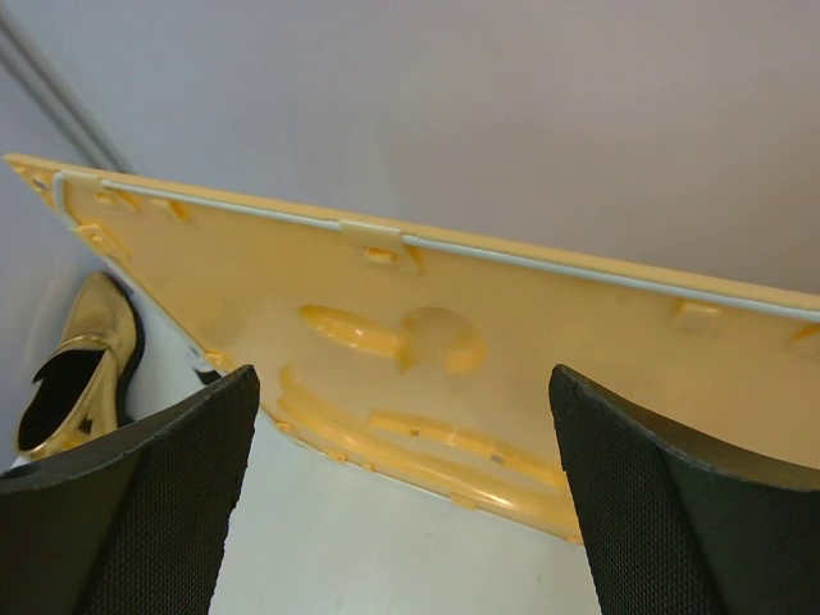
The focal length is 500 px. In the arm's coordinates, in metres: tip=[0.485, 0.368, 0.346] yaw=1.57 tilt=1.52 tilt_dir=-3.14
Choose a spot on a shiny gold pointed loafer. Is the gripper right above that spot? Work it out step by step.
Shiny gold pointed loafer: pixel (78, 406)
Where the gripper would land: (475, 573)
Gap right in the picture ≈ -0.346 m
Gap up in the picture ≈ 0.135 m
Picture right, in the arm's axes = (cos(yaw), sin(yaw)) = (cos(1.57), sin(1.57)) = (0.001, 1.000)
Picture up, in the arm's axes = (-sin(yaw), cos(yaw)) = (-1.000, 0.001)
Move = gap right × picture right + gap up × picture up = -0.346 × (0.001, 1.000) + 0.135 × (-1.000, 0.001) = (-0.135, -0.346) m
New position = tip + move = (0.485, 0.368) + (-0.135, -0.346) = (0.350, 0.022) m
Length of the move = √((-0.135)² + (-0.346)²) = 0.371 m
Lined up (within 0.02 m)? 0.371 ≥ 0.02, so no
